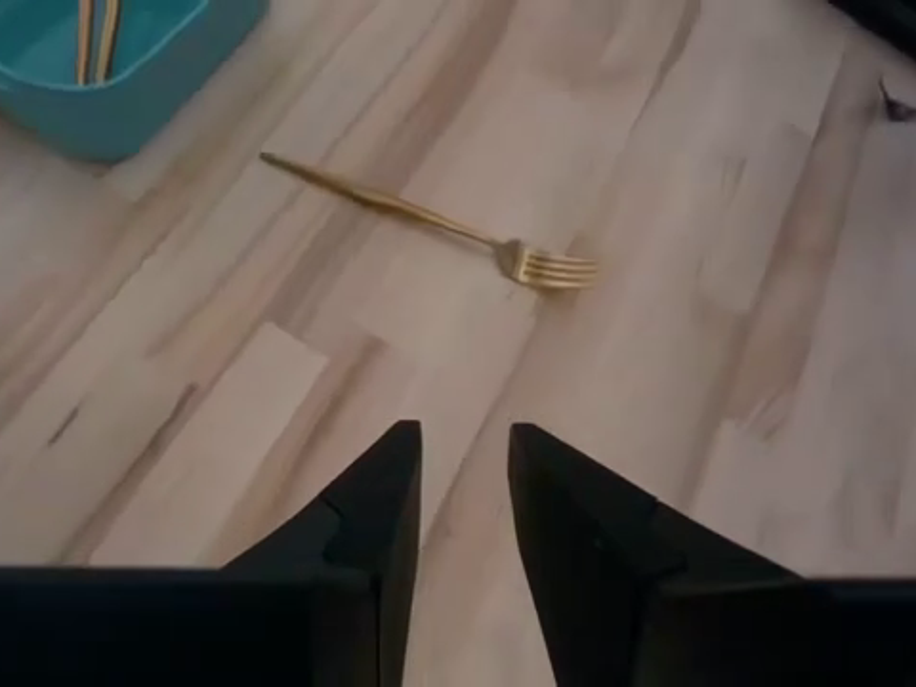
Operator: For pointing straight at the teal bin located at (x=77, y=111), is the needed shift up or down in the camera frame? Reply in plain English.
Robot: Nudge it up.
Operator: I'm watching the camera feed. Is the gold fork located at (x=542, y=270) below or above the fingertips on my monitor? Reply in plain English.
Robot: The gold fork located at (x=542, y=270) appears above the fingertips in the image.
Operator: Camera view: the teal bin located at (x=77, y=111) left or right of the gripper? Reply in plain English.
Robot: Easy: left.
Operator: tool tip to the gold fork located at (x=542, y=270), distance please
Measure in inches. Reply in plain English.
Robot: Distance is 12 in.
